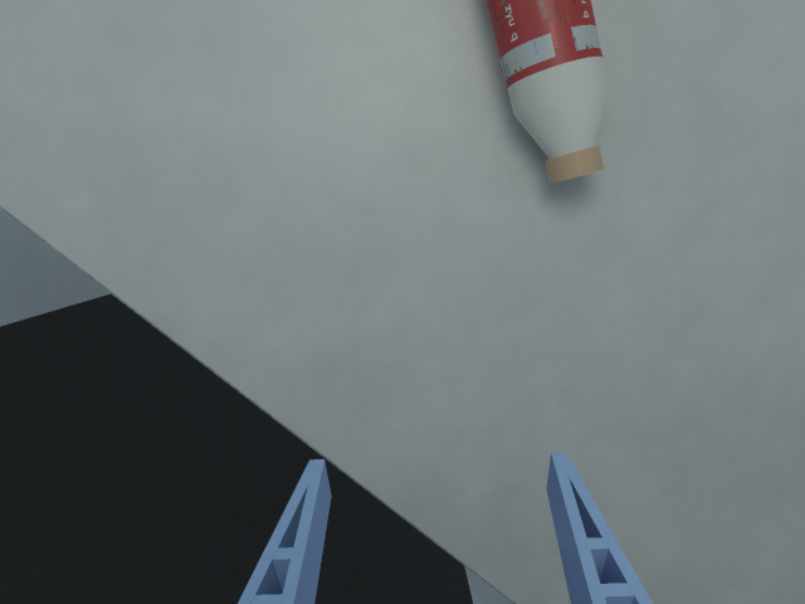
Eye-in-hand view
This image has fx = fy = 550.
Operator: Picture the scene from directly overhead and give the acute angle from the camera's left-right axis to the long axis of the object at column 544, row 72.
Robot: 74 degrees
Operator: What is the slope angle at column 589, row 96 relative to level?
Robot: 31 degrees
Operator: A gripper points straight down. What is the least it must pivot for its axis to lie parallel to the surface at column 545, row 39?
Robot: 69 degrees
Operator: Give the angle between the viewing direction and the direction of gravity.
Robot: 9 degrees
